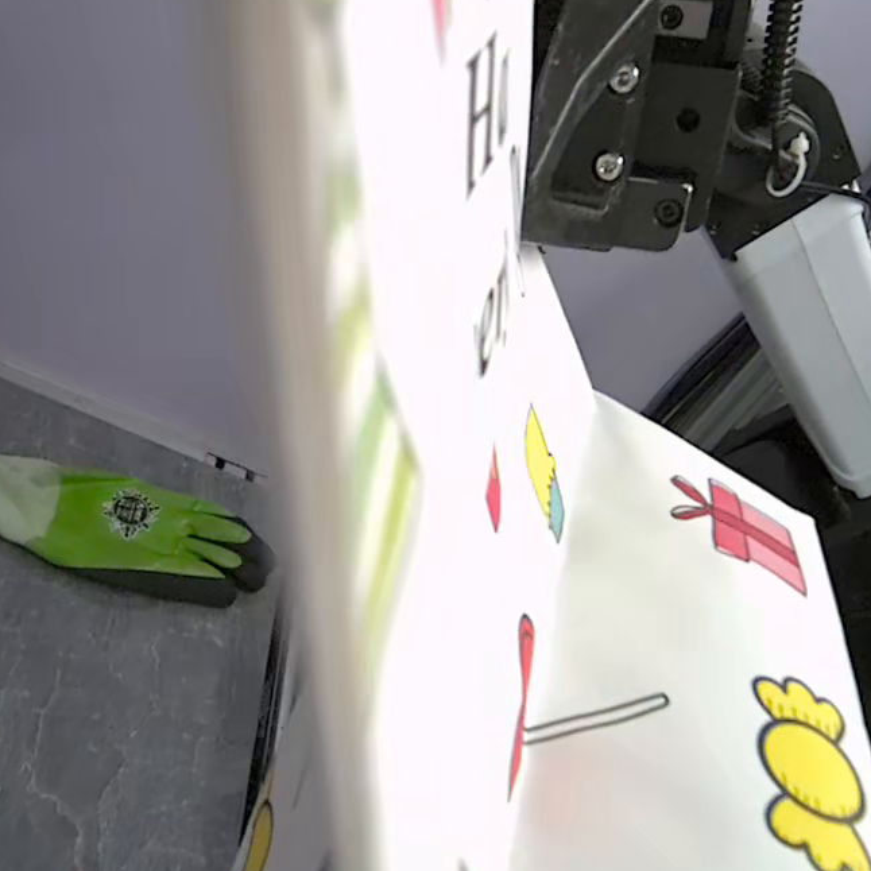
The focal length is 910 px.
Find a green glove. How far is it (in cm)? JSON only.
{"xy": [99, 525], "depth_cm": 68.1}
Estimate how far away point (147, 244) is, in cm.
72.7
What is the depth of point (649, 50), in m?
0.208
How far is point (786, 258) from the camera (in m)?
0.354
